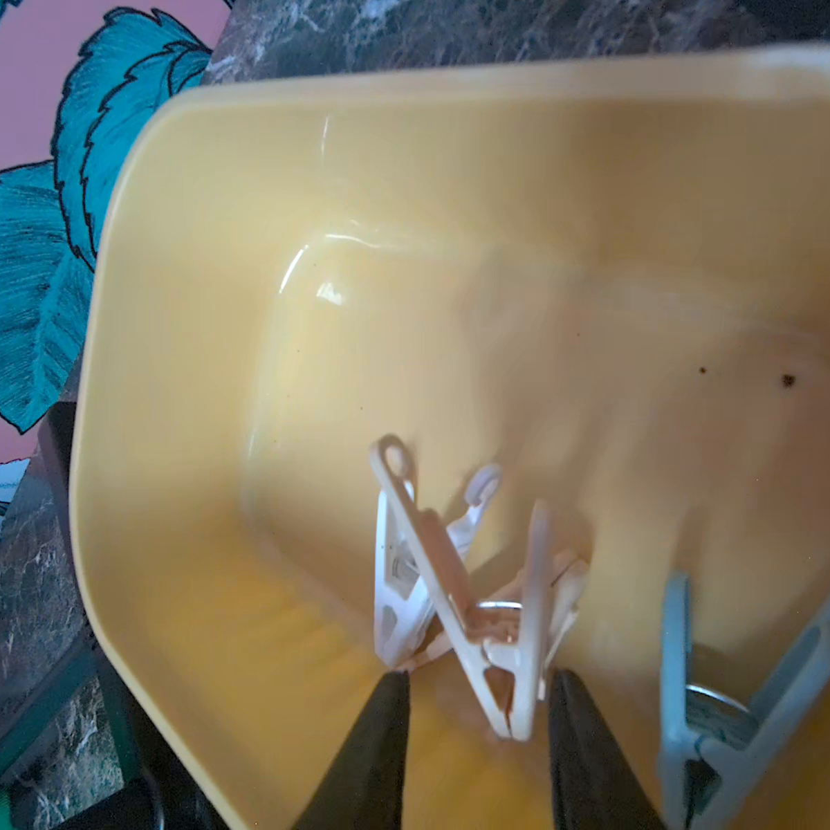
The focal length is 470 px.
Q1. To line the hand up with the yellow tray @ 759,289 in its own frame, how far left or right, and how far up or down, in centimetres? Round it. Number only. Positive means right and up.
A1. (6, 7)

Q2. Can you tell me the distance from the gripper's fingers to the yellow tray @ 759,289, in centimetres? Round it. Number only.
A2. 10

